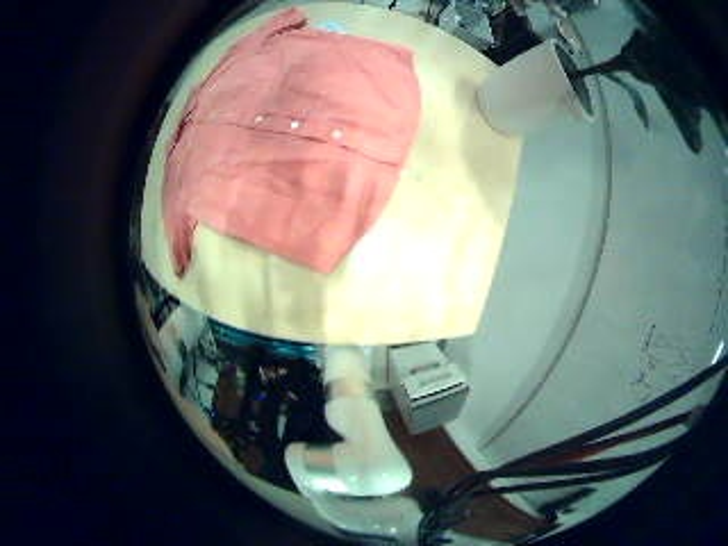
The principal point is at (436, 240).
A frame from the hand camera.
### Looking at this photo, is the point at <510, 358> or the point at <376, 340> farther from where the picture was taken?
The point at <510, 358>

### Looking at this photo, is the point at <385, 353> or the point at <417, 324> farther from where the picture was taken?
The point at <385, 353>

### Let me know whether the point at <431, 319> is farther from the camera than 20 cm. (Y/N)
Y

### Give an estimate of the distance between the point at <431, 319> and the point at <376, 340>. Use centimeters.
13.1 cm

